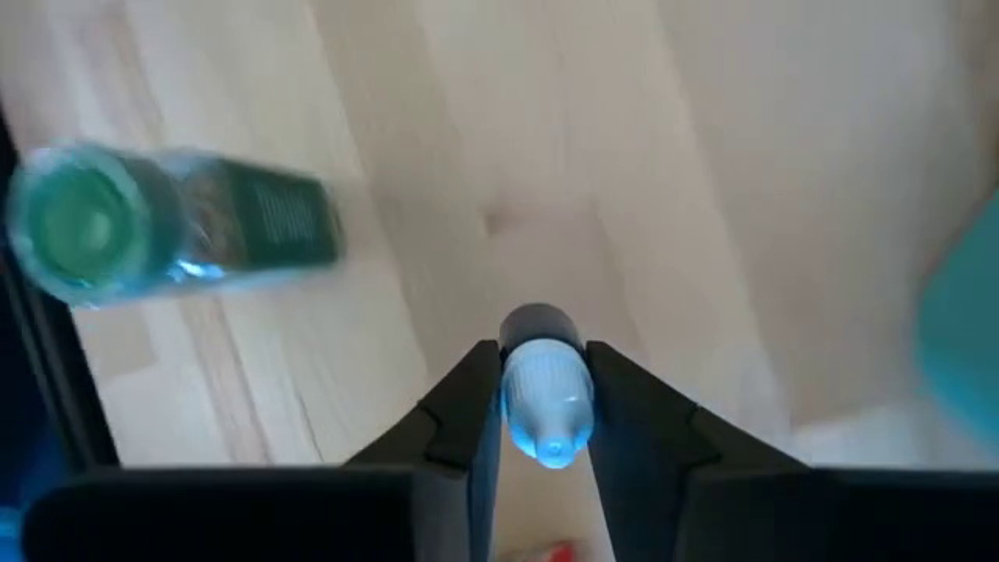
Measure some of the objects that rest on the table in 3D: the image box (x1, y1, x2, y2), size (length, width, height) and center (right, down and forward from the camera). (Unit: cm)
- green spice jar: [8, 144, 340, 306]; [4.3, 4.3, 10.9]; [-10.2, -1.9, 18.7] cm

